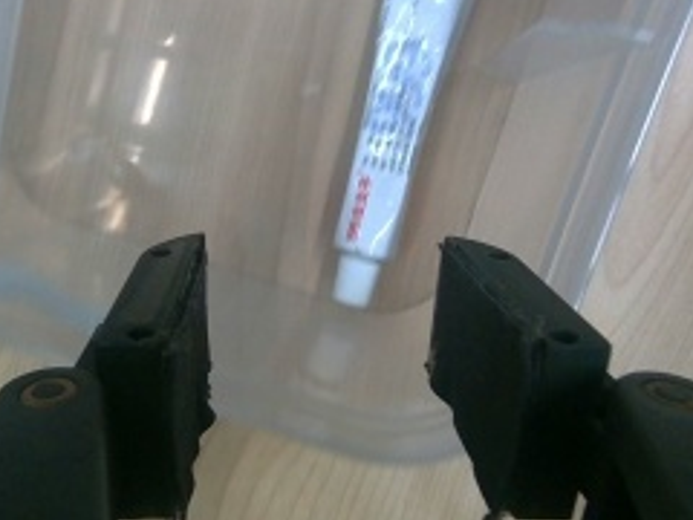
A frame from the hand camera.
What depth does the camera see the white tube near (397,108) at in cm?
22 centimeters
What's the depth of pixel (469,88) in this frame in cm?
22 centimeters
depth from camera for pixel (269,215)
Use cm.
24 centimeters
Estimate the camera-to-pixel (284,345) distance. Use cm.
25 centimeters
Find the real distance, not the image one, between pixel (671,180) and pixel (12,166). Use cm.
24 centimeters
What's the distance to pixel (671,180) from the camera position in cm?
23 centimeters
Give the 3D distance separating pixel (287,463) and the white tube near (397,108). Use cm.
15 centimeters
